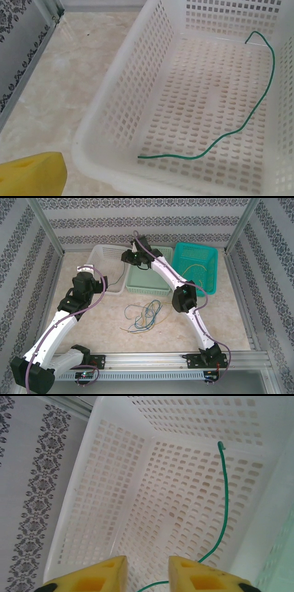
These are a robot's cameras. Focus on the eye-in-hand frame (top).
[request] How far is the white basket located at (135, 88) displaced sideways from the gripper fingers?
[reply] left: 7 cm
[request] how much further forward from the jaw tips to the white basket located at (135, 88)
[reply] 24 cm
